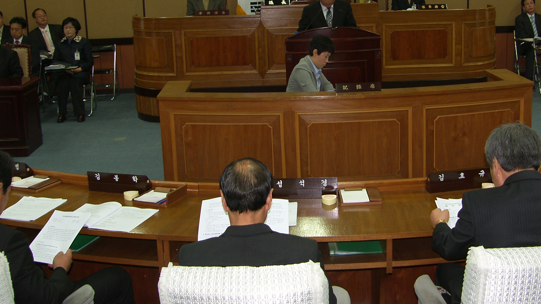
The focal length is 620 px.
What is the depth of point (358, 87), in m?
5.252
